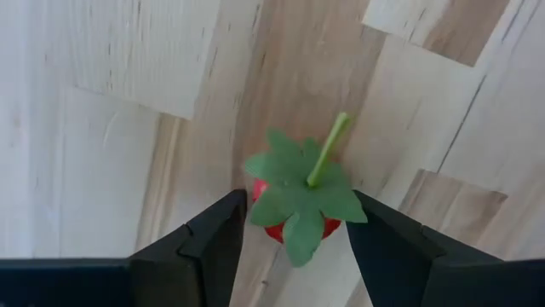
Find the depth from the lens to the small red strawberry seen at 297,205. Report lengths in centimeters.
8.7
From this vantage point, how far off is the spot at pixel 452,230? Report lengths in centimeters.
12.3
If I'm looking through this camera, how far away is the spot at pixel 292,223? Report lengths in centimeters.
8.6
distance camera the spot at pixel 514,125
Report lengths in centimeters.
10.6
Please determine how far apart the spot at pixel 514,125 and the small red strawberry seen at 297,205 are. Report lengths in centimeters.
9.2
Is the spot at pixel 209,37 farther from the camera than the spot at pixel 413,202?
No.
